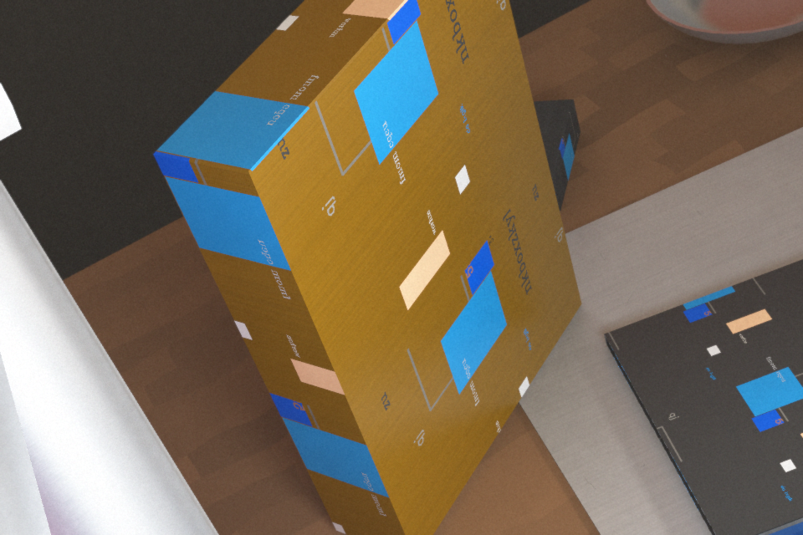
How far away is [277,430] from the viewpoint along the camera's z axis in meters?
0.800

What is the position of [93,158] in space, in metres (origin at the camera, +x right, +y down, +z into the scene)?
(-0.521, -0.185, 2.255)

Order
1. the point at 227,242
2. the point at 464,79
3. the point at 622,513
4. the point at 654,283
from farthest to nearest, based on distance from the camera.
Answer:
the point at 654,283, the point at 622,513, the point at 464,79, the point at 227,242

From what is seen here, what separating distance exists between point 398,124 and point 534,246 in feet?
0.534

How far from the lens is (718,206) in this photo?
0.840 metres

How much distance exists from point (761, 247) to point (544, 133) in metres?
0.171

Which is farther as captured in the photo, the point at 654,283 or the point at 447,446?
the point at 654,283

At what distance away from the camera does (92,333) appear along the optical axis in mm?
424

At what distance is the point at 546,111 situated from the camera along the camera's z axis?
2.991 feet

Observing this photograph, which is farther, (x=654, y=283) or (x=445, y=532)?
(x=654, y=283)

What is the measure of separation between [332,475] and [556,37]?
47.4 cm

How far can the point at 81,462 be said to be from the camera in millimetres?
405

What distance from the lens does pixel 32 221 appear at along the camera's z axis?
216.5 centimetres

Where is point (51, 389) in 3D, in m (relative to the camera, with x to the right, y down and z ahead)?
(-0.104, 0.037, 0.398)

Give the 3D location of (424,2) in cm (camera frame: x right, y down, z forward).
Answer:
(1.0, -12.1, 60.5)

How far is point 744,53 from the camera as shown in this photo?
952mm

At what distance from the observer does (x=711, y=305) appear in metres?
0.766

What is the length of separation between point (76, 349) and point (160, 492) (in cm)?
5.5

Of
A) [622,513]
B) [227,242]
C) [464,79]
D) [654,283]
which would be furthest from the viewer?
[654,283]

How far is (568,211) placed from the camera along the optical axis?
87.7 centimetres

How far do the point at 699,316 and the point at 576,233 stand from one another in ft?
0.395

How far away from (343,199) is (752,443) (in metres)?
0.261

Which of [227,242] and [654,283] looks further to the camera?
[654,283]
